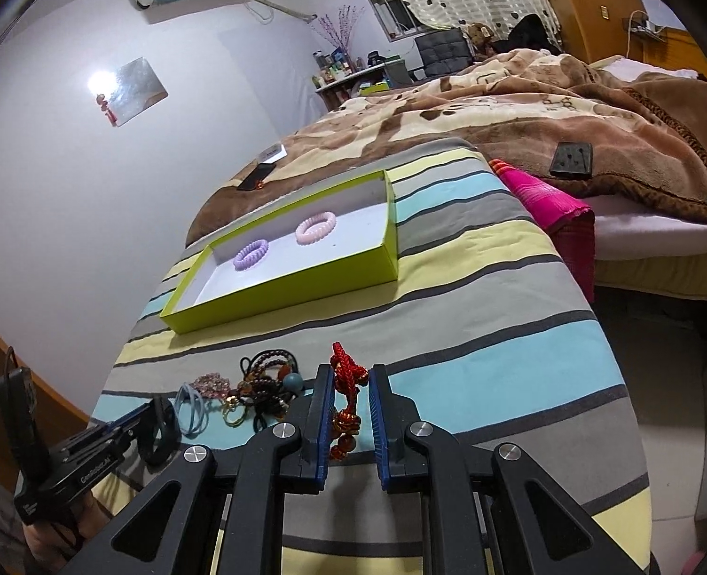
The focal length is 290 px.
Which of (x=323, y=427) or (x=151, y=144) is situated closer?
(x=323, y=427)

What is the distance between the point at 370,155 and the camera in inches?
26.07

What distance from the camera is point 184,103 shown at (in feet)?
4.328

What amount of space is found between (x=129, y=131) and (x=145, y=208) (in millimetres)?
493

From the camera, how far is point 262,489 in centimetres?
5.2

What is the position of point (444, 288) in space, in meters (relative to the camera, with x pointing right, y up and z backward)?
(0.061, 0.000, -0.188)

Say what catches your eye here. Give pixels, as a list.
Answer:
- red knotted cord ornament [346, 376]

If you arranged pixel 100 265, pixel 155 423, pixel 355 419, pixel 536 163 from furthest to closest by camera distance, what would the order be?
pixel 100 265 → pixel 536 163 → pixel 155 423 → pixel 355 419

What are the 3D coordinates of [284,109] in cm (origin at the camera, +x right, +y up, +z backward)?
(-54.4, 143.6, -197.0)

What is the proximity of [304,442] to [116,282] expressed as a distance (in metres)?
1.678

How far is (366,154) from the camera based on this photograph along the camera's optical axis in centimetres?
68.7

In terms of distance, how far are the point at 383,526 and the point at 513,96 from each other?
1.037 meters

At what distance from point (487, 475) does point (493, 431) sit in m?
0.061

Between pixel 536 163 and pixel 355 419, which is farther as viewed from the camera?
pixel 536 163

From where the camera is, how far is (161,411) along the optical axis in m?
0.187

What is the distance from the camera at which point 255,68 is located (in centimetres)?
168.1

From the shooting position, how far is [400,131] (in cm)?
73.8

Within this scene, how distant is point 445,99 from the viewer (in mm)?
837
